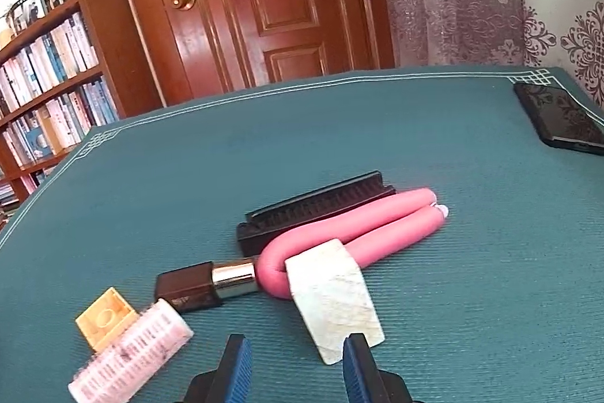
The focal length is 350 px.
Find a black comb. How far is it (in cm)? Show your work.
Position in the image: (316, 207)
Edges: (236, 241), (382, 175)
Size in the image = sqrt((382 - 236)^2 + (241 - 175)^2) = 160 px
Physical size: about 10.3 cm
Depth = focal length * physical size / size in the image = 350 * 10.3 / 160 = 22.5 cm
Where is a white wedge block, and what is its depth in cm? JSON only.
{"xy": [335, 299], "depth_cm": 14.6}
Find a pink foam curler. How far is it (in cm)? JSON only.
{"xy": [357, 231], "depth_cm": 19.0}
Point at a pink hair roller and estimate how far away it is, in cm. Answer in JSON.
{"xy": [132, 358], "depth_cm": 15.4}
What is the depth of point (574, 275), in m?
0.15
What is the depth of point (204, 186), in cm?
29.5
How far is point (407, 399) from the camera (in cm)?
8.5
